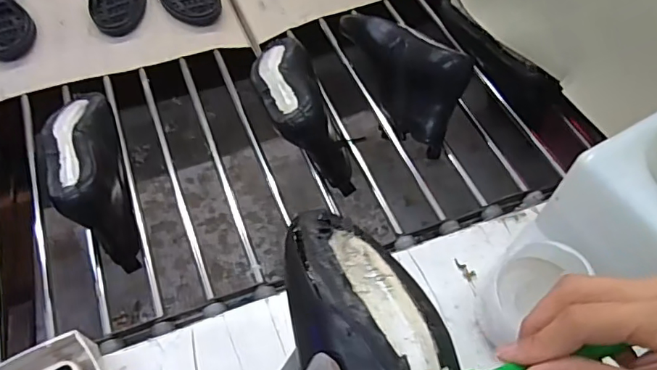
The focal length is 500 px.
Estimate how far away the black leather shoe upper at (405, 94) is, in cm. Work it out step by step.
Endpoints: (339, 23), (469, 82)
Real size ≈ 19.7 cm
Size in pixels = √((469 - 339)² + (82 - 23)²) = 143 px
Depth = focal length × real size / size in pixels = 500 × 19.7 / 143 = 68.9 cm
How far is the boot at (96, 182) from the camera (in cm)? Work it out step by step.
Endpoints: (90, 91), (129, 273)
Real size ≈ 23.7 cm
Size in pixels = √((129 - 90)² + (273 - 91)²) = 186 px
Depth = focal length × real size / size in pixels = 500 × 23.7 / 186 = 63.7 cm
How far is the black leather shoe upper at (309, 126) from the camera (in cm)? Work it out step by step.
Endpoints: (285, 36), (345, 196)
Real size ≈ 22.7 cm
Size in pixels = √((345 - 285)² + (196 - 36)²) = 171 px
Depth = focal length × real size / size in pixels = 500 × 22.7 / 171 = 66.4 cm
